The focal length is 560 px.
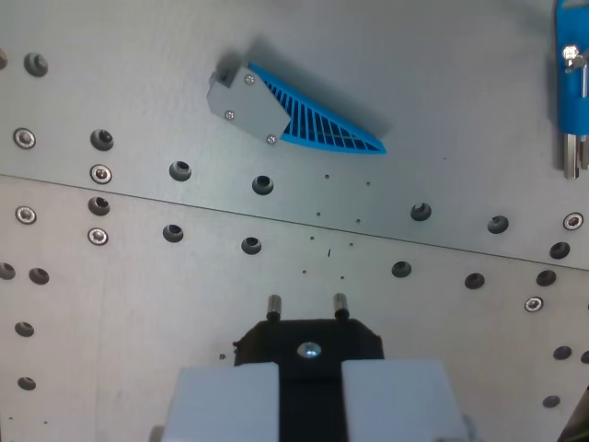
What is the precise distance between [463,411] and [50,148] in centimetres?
47.6

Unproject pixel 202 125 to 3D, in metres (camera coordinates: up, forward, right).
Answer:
(0.086, 0.448, -0.075)

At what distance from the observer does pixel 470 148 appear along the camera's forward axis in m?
0.459

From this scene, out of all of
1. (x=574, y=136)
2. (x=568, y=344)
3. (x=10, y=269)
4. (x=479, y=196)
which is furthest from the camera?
(x=568, y=344)

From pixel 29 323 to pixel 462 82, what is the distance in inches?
17.53

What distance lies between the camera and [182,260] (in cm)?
50.6

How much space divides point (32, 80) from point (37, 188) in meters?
0.091

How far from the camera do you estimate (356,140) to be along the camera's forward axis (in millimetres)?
428

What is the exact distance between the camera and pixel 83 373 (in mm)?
566

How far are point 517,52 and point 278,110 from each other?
0.187 metres

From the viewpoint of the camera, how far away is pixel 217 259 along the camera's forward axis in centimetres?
50.6

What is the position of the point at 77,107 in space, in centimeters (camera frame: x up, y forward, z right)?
(9.8, 44.2, -17.1)

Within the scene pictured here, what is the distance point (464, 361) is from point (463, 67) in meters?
0.291

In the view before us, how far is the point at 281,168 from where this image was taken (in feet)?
1.528

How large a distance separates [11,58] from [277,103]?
0.206 meters

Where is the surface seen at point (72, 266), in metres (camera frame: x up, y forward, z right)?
(-0.031, 0.509, -0.203)

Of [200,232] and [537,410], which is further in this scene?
[537,410]

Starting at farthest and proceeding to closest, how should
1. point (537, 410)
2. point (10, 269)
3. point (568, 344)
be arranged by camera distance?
point (537, 410)
point (568, 344)
point (10, 269)

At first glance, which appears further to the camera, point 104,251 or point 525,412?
point 525,412

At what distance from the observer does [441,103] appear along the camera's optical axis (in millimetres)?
442

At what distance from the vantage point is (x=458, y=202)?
481mm

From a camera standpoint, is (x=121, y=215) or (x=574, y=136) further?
(x=121, y=215)

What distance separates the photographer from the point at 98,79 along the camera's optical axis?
0.431m
